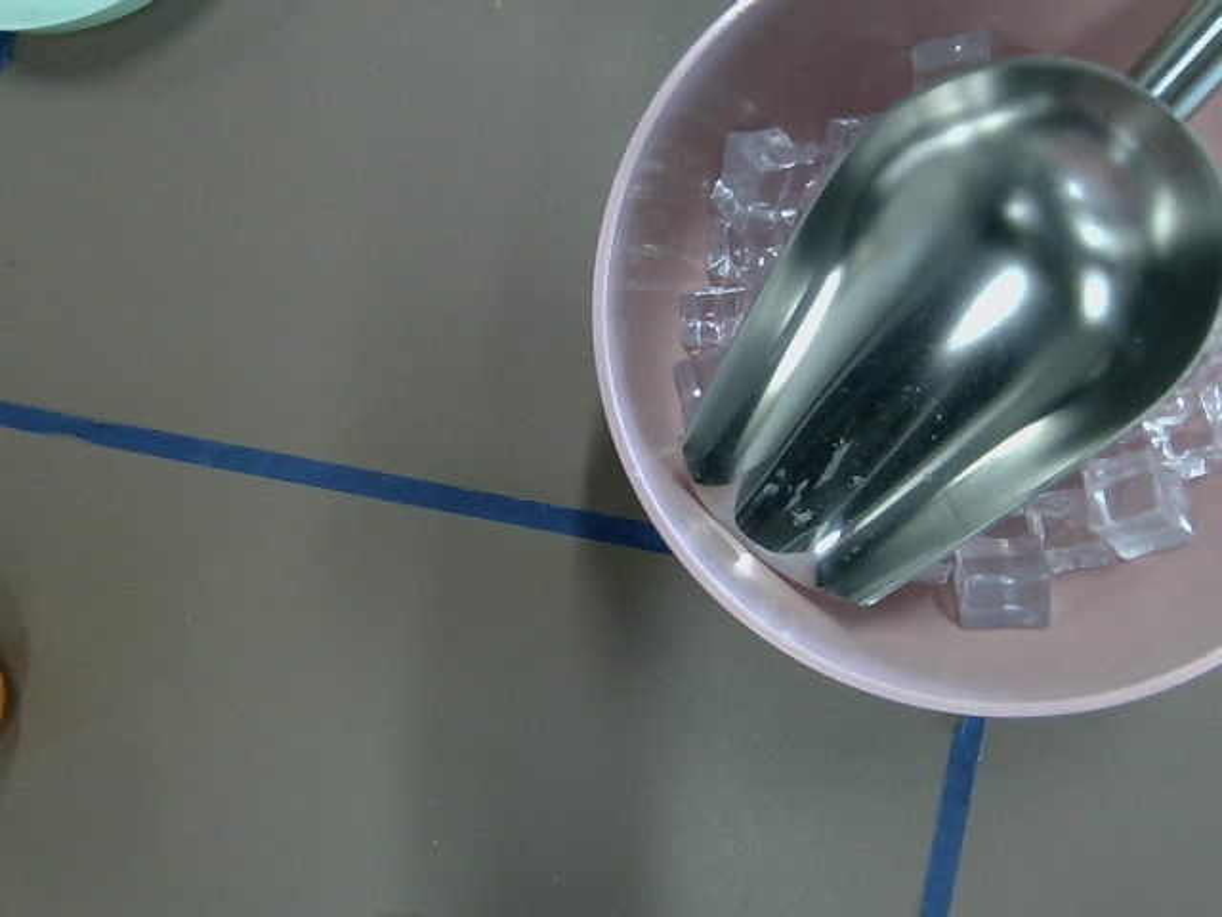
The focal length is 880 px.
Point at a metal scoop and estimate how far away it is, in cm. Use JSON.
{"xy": [995, 287], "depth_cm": 22.7}
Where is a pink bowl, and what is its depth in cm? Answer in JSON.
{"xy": [1135, 629], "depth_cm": 24.0}
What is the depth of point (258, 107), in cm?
33.0
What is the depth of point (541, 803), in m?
0.319
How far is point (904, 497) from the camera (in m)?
0.245
